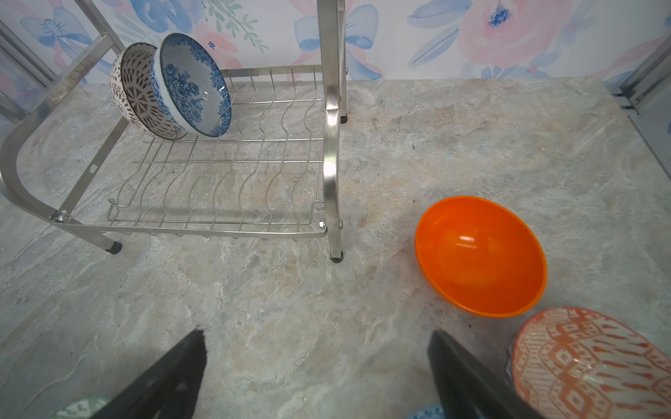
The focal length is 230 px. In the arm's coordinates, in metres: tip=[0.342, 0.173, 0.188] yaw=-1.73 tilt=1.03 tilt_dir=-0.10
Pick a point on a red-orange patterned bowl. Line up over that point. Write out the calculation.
Red-orange patterned bowl: pixel (588, 367)
Spot straight below the gripper: (338, 360)
Offset right in the image ≈ 0.198 m
Offset up in the image ≈ -0.005 m
Image right, in the arm's axes = (cos(yaw), sin(yaw)) = (cos(-1.73), sin(-1.73)) = (-0.159, -0.987)
Image up, in the arm's axes = (-sin(yaw), cos(yaw)) = (0.987, -0.159)
Move = offset right * image right + offset up * image up = 0.198 * (-0.159, -0.987) + (-0.005) * (0.987, -0.159) = (-0.036, -0.195) m
New position = tip + move = (0.342, 0.173) + (-0.036, -0.195) = (0.306, -0.022) m
Distance to move = sqrt((-0.036)^2 + (-0.195)^2) = 0.198 m
Lined up before the move (within 0.02 m)? 0.198 >= 0.02, so no
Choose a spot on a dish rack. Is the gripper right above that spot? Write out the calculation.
Dish rack: pixel (225, 181)
Spot straight below the gripper: (338, 360)
Offset right in the image ≈ -0.169 m
Offset up in the image ≈ 0.225 m
Image right, in the arm's axes = (cos(yaw), sin(yaw)) = (cos(-1.73), sin(-1.73)) = (-0.159, -0.987)
Image up, in the arm's axes = (-sin(yaw), cos(yaw)) = (0.987, -0.159)
Move = offset right * image right + offset up * image up = -0.169 * (-0.159, -0.987) + 0.225 * (0.987, -0.159) = (0.249, 0.131) m
New position = tip + move = (0.342, 0.173) + (0.249, 0.131) = (0.591, 0.304) m
Distance to move = sqrt(0.249^2 + 0.131^2) = 0.281 m
Lined up (within 0.02 m)? 0.281 >= 0.02, so no
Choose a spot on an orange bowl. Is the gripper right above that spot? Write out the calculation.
Orange bowl: pixel (478, 254)
Spot straight below the gripper: (338, 360)
Offset right in the image ≈ 0.156 m
Offset up in the image ≈ 0.091 m
Image right, in the arm's axes = (cos(yaw), sin(yaw)) = (cos(-1.73), sin(-1.73)) = (-0.159, -0.987)
Image up, in the arm's axes = (-sin(yaw), cos(yaw)) = (0.987, -0.159)
Move = offset right * image right + offset up * image up = 0.156 * (-0.159, -0.987) + 0.091 * (0.987, -0.159) = (0.065, -0.168) m
New position = tip + move = (0.342, 0.173) + (0.065, -0.168) = (0.407, 0.005) m
Distance to move = sqrt(0.065^2 + (-0.168)^2) = 0.180 m
Lined up (within 0.02 m)? 0.180 >= 0.02, so no
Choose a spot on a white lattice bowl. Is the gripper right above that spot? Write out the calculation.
White lattice bowl: pixel (137, 86)
Spot straight below the gripper: (338, 360)
Offset right in the image ≈ -0.241 m
Offset up in the image ≈ 0.274 m
Image right, in the arm's axes = (cos(yaw), sin(yaw)) = (cos(-1.73), sin(-1.73)) = (-0.159, -0.987)
Image up, in the arm's axes = (-sin(yaw), cos(yaw)) = (0.987, -0.159)
Move = offset right * image right + offset up * image up = -0.241 * (-0.159, -0.987) + 0.274 * (0.987, -0.159) = (0.309, 0.194) m
New position = tip + move = (0.342, 0.173) + (0.309, 0.194) = (0.651, 0.367) m
Distance to move = sqrt(0.309^2 + 0.194^2) = 0.365 m
Lined up (within 0.02 m)? 0.365 >= 0.02, so no
